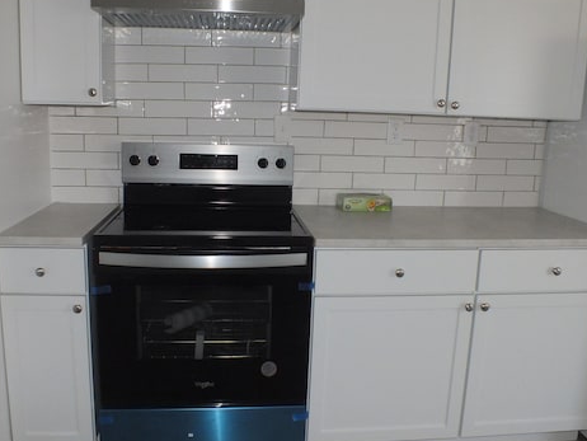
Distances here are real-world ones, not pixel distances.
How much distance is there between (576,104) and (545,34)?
12.6 inches

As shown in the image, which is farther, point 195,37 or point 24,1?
point 195,37

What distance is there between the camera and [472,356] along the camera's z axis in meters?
1.87

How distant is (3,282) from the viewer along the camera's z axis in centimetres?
152

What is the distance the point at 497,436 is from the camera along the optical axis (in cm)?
204

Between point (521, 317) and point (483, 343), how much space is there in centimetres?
18

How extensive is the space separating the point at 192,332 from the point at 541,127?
1908 mm

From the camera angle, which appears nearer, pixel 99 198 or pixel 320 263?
pixel 320 263

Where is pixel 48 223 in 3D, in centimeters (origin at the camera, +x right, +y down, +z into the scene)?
(-92, 1, 169)

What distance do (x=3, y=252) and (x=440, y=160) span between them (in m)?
1.90

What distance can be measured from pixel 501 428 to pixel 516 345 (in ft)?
1.19

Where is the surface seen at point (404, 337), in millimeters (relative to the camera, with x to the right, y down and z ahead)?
(408, 433, 1799)

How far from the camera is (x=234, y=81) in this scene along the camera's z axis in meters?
2.06

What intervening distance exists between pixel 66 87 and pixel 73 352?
0.99m

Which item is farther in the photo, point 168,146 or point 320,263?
point 168,146

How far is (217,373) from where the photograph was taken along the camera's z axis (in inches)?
65.7

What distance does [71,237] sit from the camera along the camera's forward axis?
152 cm

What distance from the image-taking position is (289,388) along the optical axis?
171 cm

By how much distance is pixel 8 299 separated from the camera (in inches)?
60.3

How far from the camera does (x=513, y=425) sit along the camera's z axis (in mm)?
1984

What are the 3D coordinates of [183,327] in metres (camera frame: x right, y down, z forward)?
(-0.39, 0.38, 1.64)
